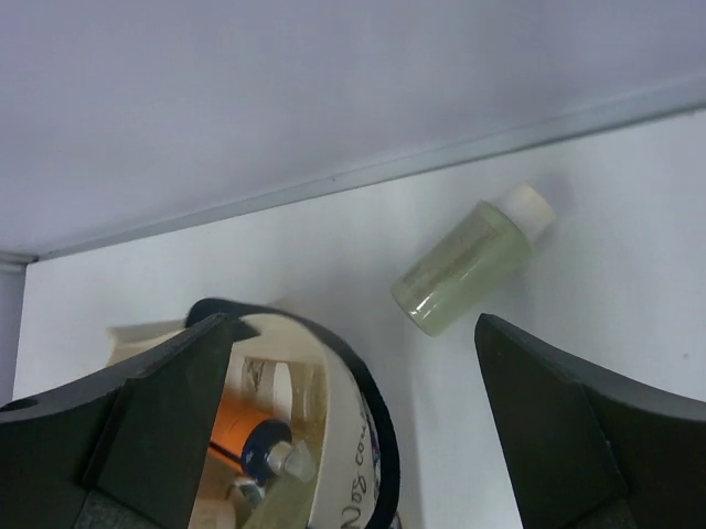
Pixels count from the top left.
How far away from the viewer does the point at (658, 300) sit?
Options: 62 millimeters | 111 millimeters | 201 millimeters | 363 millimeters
363 millimeters

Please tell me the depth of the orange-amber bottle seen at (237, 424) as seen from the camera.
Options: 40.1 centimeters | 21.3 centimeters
40.1 centimeters

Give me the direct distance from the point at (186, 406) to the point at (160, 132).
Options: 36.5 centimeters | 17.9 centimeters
36.5 centimeters

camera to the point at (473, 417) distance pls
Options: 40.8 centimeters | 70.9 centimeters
40.8 centimeters

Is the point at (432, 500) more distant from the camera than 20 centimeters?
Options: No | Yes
Yes

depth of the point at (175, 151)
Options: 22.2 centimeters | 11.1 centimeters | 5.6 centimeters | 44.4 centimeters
44.4 centimeters

